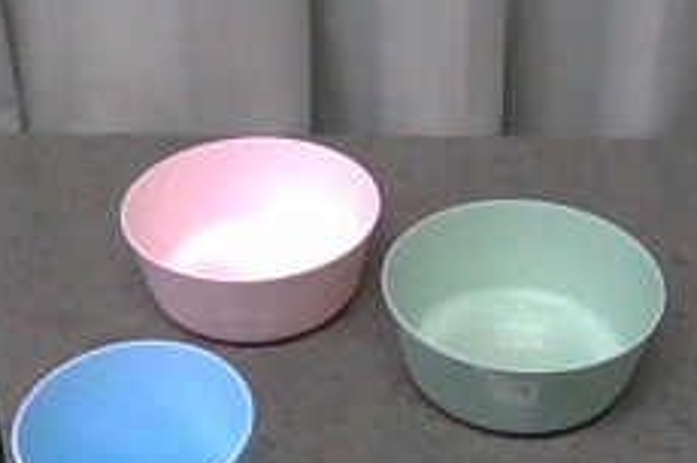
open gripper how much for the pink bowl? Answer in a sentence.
The width of the pink bowl is 11.4 cm.
